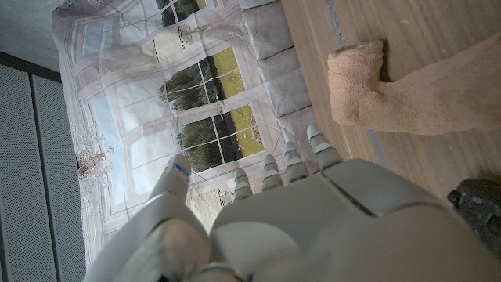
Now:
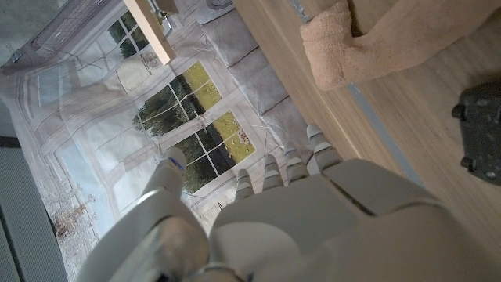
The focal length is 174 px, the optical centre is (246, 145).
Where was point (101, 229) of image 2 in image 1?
[114, 178]
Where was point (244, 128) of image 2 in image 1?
[259, 125]
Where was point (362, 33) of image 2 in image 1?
[389, 79]
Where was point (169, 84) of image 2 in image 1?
[198, 62]
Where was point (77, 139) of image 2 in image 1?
[108, 94]
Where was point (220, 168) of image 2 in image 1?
[227, 157]
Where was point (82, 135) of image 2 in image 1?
[113, 91]
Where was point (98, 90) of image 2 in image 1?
[134, 52]
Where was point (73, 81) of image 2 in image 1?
[115, 38]
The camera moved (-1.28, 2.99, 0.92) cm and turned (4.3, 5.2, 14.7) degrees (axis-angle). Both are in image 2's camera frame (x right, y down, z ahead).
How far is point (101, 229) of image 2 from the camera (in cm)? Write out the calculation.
In image 1: (114, 178)
Lens distortion: small, but non-square pixels can throw off triangulation
Depth ≈ 52.7 cm
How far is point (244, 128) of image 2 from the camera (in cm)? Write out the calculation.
In image 1: (259, 125)
Lens distortion: small
Corrected for the turn = (259, 125) rotated by (-4.3, -5.2, -14.7) degrees = (240, 137)
Disparity in y = 137 − 128 = 9 px, too small to triangulate
Depth ≈ 52.1 cm
